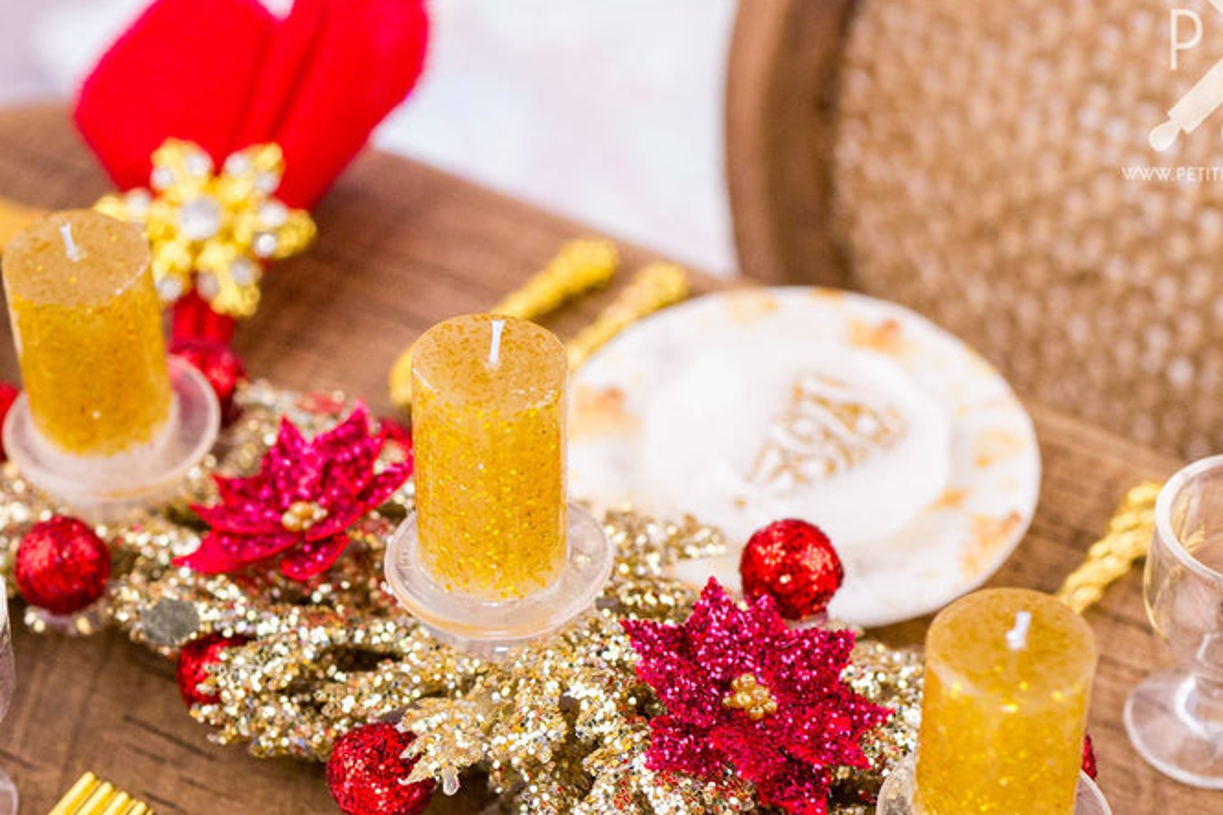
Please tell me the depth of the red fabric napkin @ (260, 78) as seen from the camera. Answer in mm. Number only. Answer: 169
